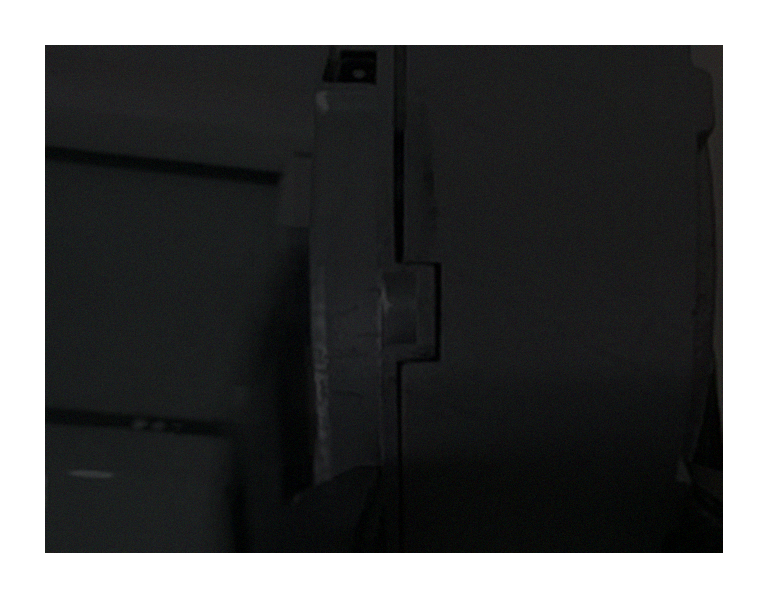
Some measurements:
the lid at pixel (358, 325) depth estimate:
9.3 centimeters
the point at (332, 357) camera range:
9.3 centimeters
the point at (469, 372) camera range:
8.4 centimeters
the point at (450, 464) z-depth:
8.6 centimeters
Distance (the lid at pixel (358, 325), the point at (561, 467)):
2.3 centimeters
